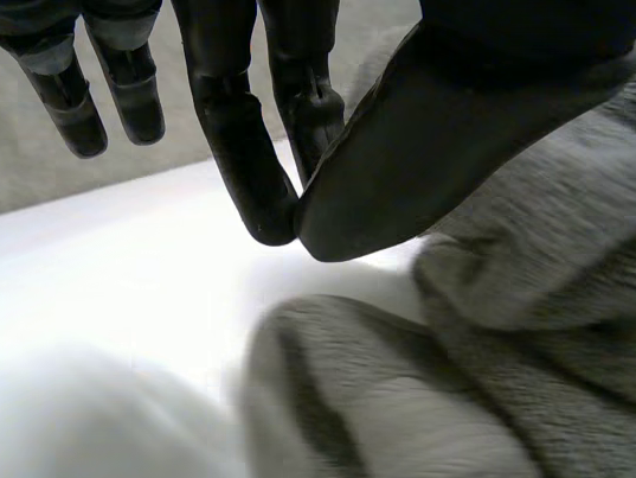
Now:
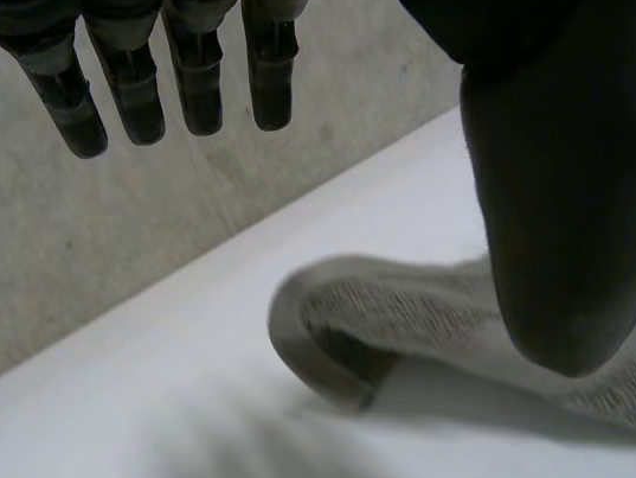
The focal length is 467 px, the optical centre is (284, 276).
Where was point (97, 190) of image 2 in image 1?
out of view
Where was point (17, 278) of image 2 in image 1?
out of view
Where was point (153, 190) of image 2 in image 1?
out of view
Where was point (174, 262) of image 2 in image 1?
out of view
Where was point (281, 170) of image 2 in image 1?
[70, 154]
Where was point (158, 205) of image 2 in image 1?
out of view
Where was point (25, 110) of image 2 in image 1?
out of view
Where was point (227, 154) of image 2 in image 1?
[0, 117]
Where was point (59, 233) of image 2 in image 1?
out of view
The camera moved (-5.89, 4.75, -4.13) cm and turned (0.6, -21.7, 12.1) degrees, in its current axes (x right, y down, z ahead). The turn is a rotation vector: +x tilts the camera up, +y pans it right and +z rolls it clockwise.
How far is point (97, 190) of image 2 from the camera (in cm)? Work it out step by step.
Same point in image 1: out of view, so can't triangulate
Depth by eye ≈ 59.7 cm
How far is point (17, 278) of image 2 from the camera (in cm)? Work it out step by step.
Same point in image 1: out of view, so can't triangulate
Depth by eye ≈ 56.6 cm
